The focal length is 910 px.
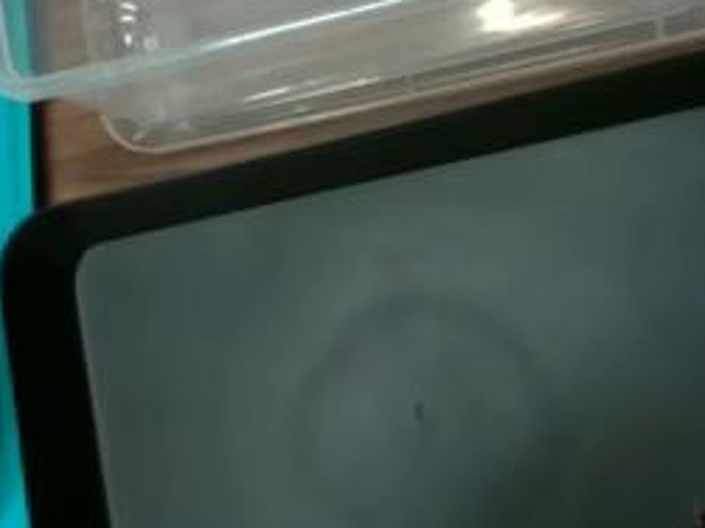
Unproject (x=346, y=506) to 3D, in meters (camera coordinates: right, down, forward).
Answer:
(-0.003, 0.085, 0.327)

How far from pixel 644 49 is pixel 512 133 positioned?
0.171 feet

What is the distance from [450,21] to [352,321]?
0.12 metres

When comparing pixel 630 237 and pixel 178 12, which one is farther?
pixel 178 12

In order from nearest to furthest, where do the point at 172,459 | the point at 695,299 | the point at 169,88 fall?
the point at 169,88 → the point at 695,299 → the point at 172,459

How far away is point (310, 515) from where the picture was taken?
1.079ft

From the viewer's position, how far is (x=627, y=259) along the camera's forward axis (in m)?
0.32

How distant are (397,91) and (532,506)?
0.15 m

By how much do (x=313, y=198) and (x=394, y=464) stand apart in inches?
3.88

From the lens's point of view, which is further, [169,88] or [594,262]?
[594,262]

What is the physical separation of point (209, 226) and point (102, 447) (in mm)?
94

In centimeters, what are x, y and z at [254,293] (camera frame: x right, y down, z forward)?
(-3.7, 1.1, 33.7)

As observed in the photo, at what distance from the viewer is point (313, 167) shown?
1.088 ft

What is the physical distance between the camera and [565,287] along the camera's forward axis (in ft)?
1.05

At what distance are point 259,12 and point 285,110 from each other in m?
0.04

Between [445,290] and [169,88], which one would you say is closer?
[169,88]

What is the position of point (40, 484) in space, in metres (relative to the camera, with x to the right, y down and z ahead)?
(-0.109, 0.077, 0.312)

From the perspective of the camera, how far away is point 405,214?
1.082 ft

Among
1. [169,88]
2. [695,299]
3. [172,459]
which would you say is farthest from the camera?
[172,459]

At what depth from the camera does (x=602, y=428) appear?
315 mm

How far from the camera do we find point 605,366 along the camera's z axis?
316 millimetres

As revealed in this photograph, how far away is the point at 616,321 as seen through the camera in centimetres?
31.6

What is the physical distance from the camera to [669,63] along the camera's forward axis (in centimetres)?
28.2
